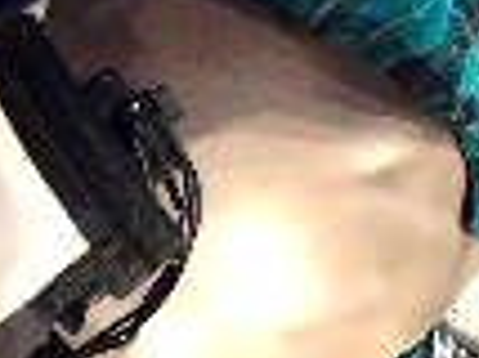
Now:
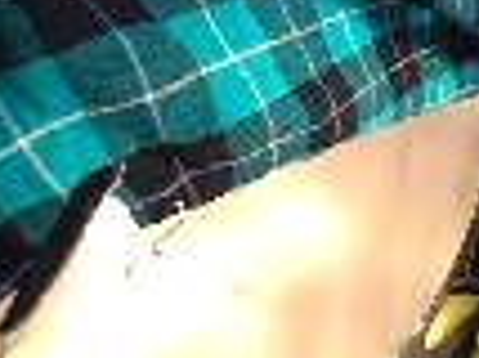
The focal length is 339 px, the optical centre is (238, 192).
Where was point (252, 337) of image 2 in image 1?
[275, 219]
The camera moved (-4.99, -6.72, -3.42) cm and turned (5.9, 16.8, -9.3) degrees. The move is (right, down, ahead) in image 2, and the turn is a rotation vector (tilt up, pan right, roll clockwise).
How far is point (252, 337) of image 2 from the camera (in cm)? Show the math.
Match in image 1: (275, 219)
Lens distortion: too large to triangulate
Estimated depth ≈ 22.5 cm
